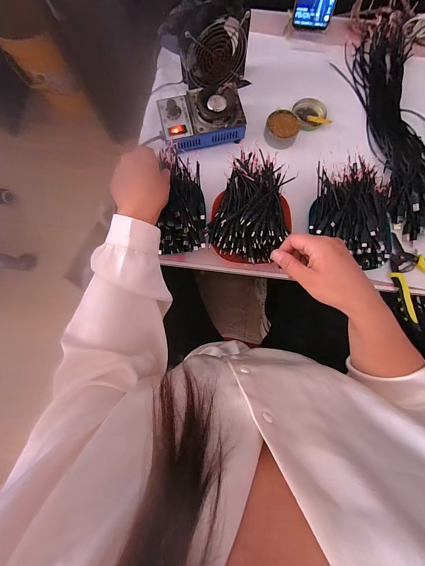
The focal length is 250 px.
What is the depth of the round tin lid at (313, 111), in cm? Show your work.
Edge pixels: (292, 111), (327, 111)
Actual span ≈ 7.0 cm
Apparent span = 327 − 292 = 35 px
Distance from the camera = focal length × actual span / apparent span = 250 × 7.0 / 35 = 50.0 cm
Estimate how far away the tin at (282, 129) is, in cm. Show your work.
Edge pixels: (281, 109), (281, 149)
Actual span ≈ 7.9 cm
Apparent span = 149 − 109 = 40 px
Distance from the camera = focal length × actual span / apparent span = 250 × 7.9 / 40 = 49.4 cm
